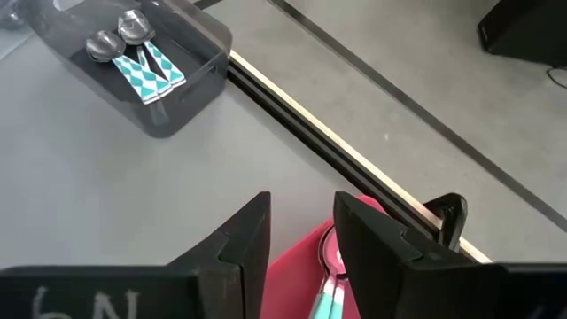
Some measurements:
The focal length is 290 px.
The TCP reaches the teal-handled spoon seen at 327,299 after a tool-frame translation of one inch right, six inches down and four inches forward.
For the fingertips to be even with the red bin seen at 288,279, the arm must advance five inches.
To point right at the red bin seen at 288,279, I need to shift zero inches left and six inches down.
The gap from the gripper tips to the dark grey bin seen at 190,84 is around nine inches.
